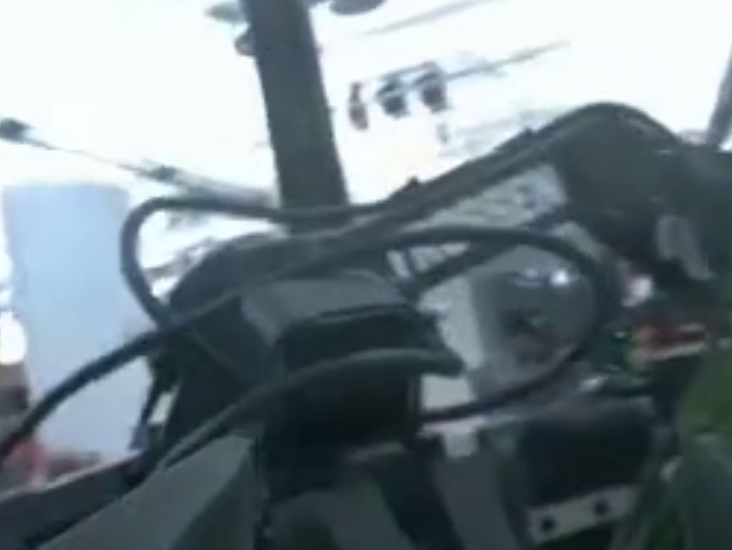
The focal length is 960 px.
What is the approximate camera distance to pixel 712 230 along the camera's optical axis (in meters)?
0.417

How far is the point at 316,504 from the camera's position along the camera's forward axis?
25.2cm

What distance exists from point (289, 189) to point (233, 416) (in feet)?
1.070

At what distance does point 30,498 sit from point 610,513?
0.192 metres

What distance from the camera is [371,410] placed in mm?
282

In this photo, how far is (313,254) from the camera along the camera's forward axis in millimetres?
347

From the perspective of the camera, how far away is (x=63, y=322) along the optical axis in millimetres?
4167

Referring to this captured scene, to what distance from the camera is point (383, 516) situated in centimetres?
24.7

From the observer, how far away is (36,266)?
416.8cm

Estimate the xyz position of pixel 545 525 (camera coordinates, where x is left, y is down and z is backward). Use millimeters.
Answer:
(-55, 77, -290)

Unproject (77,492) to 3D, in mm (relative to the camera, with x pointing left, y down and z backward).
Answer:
(97, 74, -320)

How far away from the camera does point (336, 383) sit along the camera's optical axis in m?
0.278

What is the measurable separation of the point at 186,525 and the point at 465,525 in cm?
17.4

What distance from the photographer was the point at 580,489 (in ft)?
0.991

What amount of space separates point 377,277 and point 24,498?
0.146 metres

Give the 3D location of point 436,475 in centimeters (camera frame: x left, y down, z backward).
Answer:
(-2.0, 5.6, -26.4)

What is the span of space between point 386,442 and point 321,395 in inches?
0.99
